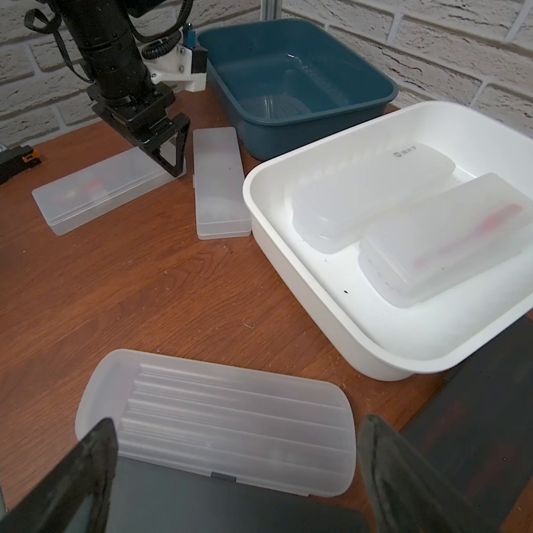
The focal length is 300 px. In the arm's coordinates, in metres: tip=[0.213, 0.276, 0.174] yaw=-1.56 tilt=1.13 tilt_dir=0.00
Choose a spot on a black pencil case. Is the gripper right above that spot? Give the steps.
Black pencil case: at (222, 505)
Going straight down, the gripper lands at: (238, 479)
Error right in the image ≈ -0.010 m
Error up in the image ≈ -0.013 m
Image right, in the arm's axes = (cos(yaw), sin(yaw)) = (cos(-1.56), sin(-1.56)) = (0.011, -1.000)
Image up, in the arm's axes = (-sin(yaw), cos(yaw)) = (1.000, 0.011)
Move = error right × image right + error up × image up = -0.010 × (0.011, -1.000) + (-0.013) × (1.000, 0.011) = (-0.013, 0.010) m
Target = tip + move = (0.213, 0.276) + (-0.013, 0.010) = (0.200, 0.286) m
Length of the move = √((-0.013)² + 0.010²) = 0.016 m
Lined up (within 0.02 m)? 0.016 < 0.02, so yes
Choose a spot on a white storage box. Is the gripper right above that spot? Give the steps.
White storage box: at (315, 287)
Going straight down, the gripper lands at: (238, 479)
Error right in the image ≈ 0.060 m
Error up in the image ≈ 0.118 m
Image right, in the arm's axes = (cos(yaw), sin(yaw)) = (cos(-1.56), sin(-1.56)) = (0.011, -1.000)
Image up, in the arm's axes = (-sin(yaw), cos(yaw)) = (1.000, 0.011)
Move = error right × image right + error up × image up = 0.060 × (0.011, -1.000) + 0.118 × (1.000, 0.011) = (0.119, -0.059) m
Target = tip + move = (0.213, 0.276) + (0.119, -0.059) = (0.332, 0.217) m
Length of the move = √(0.119² + (-0.059)²) = 0.133 m
Lined up (within 0.02 m)? 0.133 ≥ 0.02, so no
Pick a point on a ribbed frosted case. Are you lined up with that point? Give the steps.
Ribbed frosted case: at (216, 417)
Going straight down, the gripper lands at: (238, 479)
Error right in the image ≈ -0.018 m
Error up in the image ≈ 0.039 m
Image right, in the arm's axes = (cos(yaw), sin(yaw)) = (cos(-1.56), sin(-1.56)) = (0.011, -1.000)
Image up, in the arm's axes = (-sin(yaw), cos(yaw)) = (1.000, 0.011)
Move = error right × image right + error up × image up = -0.018 × (0.011, -1.000) + 0.039 × (1.000, 0.011) = (0.039, 0.018) m
Target = tip + move = (0.213, 0.276) + (0.039, 0.018) = (0.252, 0.294) m
Length of the move = √(0.039² + 0.018²) = 0.043 m
Lined up (within 0.02 m)? 0.043 ≥ 0.02, so no
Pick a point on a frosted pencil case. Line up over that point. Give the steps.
Frosted pencil case: at (102, 193)
Going straight down, the gripper lands at: (238, 479)
Error right in the image ≈ -0.183 m
Error up in the image ≈ 0.291 m
Image right, in the arm's axes = (cos(yaw), sin(yaw)) = (cos(-1.56), sin(-1.56)) = (0.011, -1.000)
Image up, in the arm's axes = (-sin(yaw), cos(yaw)) = (1.000, 0.011)
Move = error right × image right + error up × image up = -0.183 × (0.011, -1.000) + 0.291 × (1.000, 0.011) = (0.289, 0.186) m
Target = tip + move = (0.213, 0.276) + (0.289, 0.186) = (0.502, 0.462) m
Length of the move = √(0.289² + 0.186²) = 0.344 m
Lined up before the move (within 0.02 m)? 0.344 ≥ 0.02, so no
